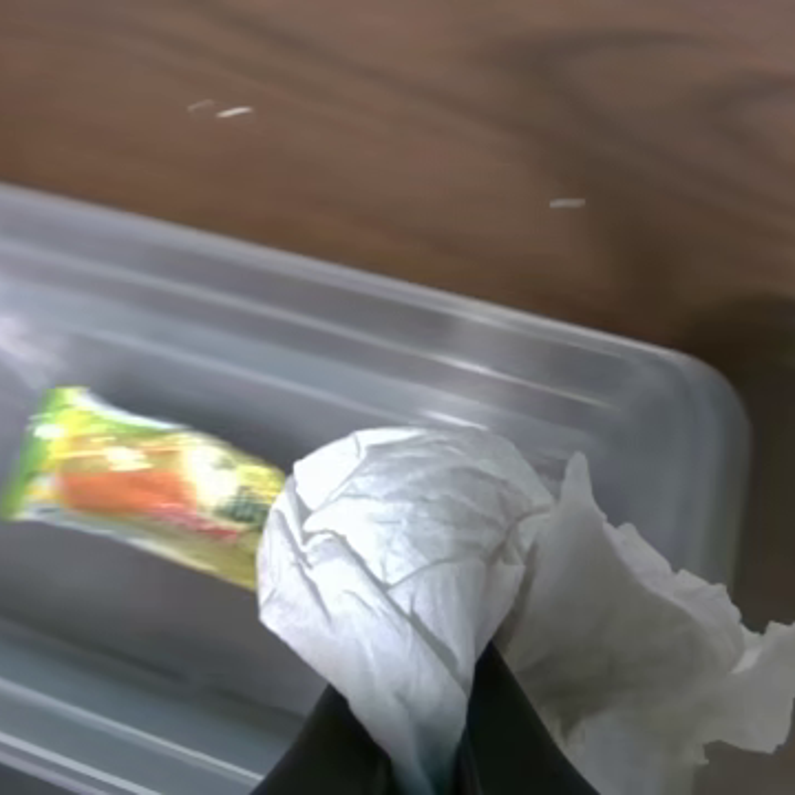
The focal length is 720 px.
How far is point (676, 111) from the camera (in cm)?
31.8
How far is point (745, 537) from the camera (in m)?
0.257
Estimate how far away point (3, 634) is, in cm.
26.1
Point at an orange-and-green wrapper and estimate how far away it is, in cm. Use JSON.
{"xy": [126, 475], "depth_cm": 25.5}
